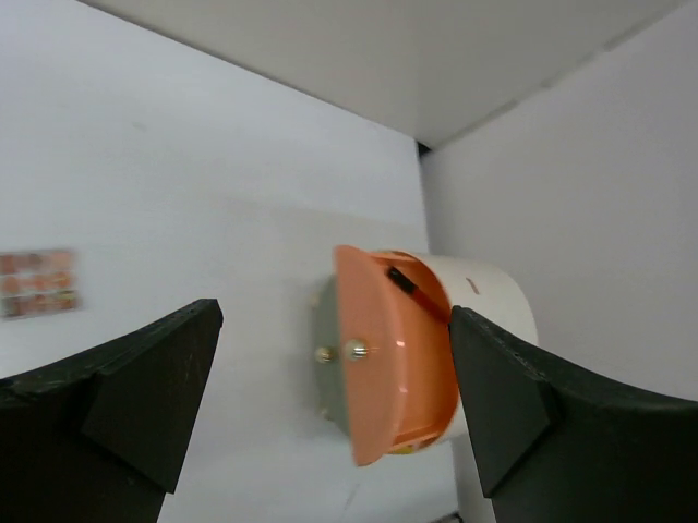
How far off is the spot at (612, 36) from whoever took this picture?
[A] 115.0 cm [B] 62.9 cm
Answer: [B] 62.9 cm
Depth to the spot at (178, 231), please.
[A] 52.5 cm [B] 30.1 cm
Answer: [A] 52.5 cm
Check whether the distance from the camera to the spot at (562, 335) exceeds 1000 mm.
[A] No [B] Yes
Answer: [A] No
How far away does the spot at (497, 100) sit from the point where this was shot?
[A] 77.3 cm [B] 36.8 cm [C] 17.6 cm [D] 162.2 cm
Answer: [A] 77.3 cm
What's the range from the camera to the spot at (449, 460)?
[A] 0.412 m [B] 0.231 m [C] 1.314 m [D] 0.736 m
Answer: [D] 0.736 m
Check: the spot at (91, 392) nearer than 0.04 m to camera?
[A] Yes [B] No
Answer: [B] No
